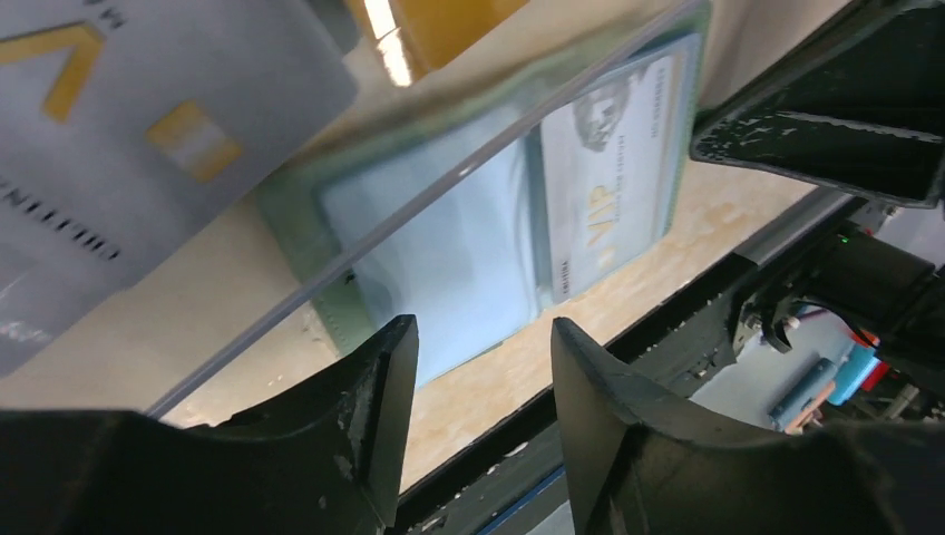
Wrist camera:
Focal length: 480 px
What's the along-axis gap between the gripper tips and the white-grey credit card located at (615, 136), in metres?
Roughly 0.070 metres
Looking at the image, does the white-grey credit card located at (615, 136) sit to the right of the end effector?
Yes
